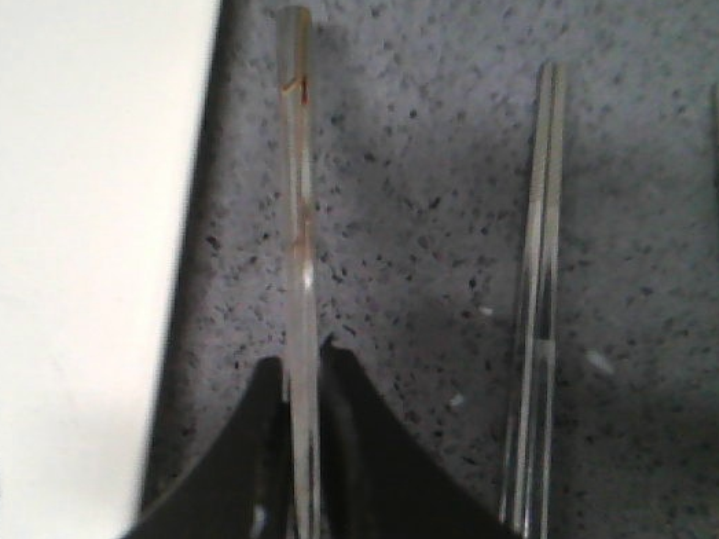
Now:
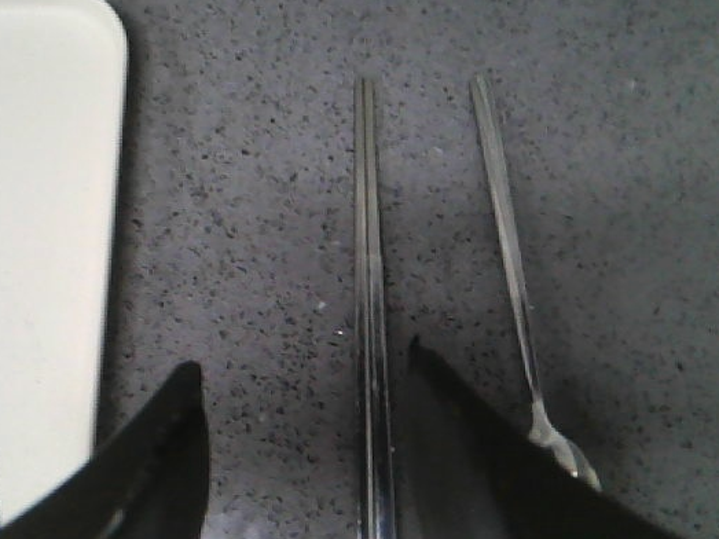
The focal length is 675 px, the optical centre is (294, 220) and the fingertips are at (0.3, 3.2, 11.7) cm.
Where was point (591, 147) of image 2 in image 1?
out of view
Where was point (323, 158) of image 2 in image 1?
[481, 180]
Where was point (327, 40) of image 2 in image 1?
out of view
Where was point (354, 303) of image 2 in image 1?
[506, 406]
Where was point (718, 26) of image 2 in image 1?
out of view
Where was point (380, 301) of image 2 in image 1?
[546, 413]
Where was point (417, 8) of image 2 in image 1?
out of view
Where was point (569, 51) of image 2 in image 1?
out of view
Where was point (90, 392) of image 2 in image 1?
[133, 479]
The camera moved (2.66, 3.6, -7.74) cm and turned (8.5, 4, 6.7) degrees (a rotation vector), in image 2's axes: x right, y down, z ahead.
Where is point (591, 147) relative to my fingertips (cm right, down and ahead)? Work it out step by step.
In image 1: out of view, so can't triangulate
Depth by eye ≈ 26.8 cm
Right of the camera = (x - centre x) × depth / focal length = (591 - 294) × 26.8 / 675 = 11.8 cm
Down from the camera = (y - centre y) × depth / focal length = (147 - 220) × 26.8 / 675 = -2.9 cm
Offset = (right, down, depth) - fingertips = (11.8, -2.9, 26.8) - (0.3, 3.2, 11.7) = (11.5, -6.1, 15.1) cm
Between the fingers? no
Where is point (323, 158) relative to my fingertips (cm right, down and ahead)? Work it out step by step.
In image 1: (481, 180)
Lens distortion: small
Without the rotation = (481, 180) rotated by (-8.5, -4, -6.7) degrees = (431, 261)
Disparity in x = 431 - 323 = 108 px
Pixels from centre = 431 - 294 = 137 px
Depth = (focal length × move right - pixels from centre × move ahead) / disparity = (675 × 2.66 - 137 × (-7.74)) / 108 = (1795.5 - (-1060.38)) / 108 = 2855.88 / 108 = 26.4 cm
Right of the camera = (x - centre x) × depth / focal length = (323 - 294) × 26.4 / 675 = 1.1 cm
Down from the camera = (y - centre y) × depth / focal length = (158 - 220) × 26.4 / 675 = -2.4 cm
Offset = (right, down, depth) - fingertips = (1.1, -2.4, 26.4) - (0.3, 3.2, 11.7) = (0.8, -5.6, 14.7) cm
Between the fingers? no
